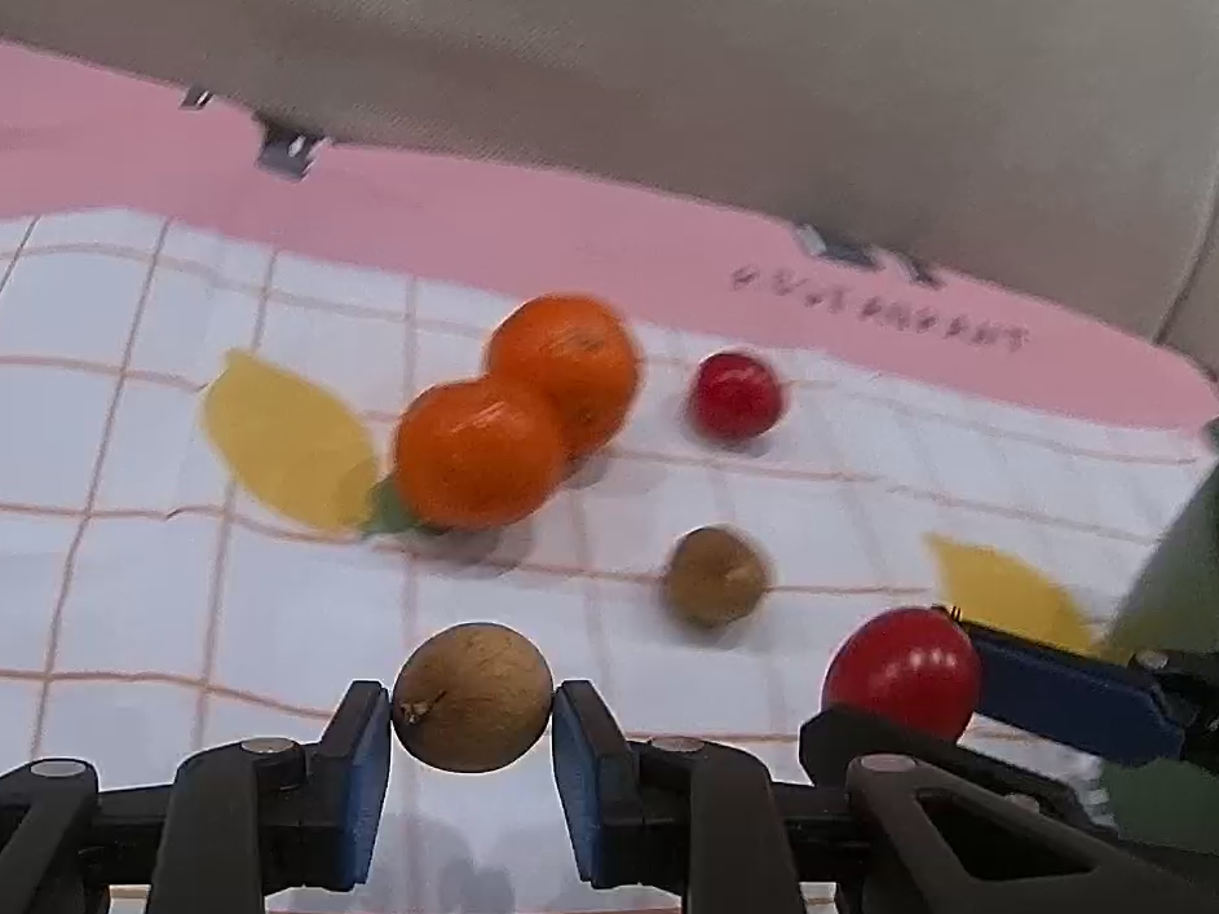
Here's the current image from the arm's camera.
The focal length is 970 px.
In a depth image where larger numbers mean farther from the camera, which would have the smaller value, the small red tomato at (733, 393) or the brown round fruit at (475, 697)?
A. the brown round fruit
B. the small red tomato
A
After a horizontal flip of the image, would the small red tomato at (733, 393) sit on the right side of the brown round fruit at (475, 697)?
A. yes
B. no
B
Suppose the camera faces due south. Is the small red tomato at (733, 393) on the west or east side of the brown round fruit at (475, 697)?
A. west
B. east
A
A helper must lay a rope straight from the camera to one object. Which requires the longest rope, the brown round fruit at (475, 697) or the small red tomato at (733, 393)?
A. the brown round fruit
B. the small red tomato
B
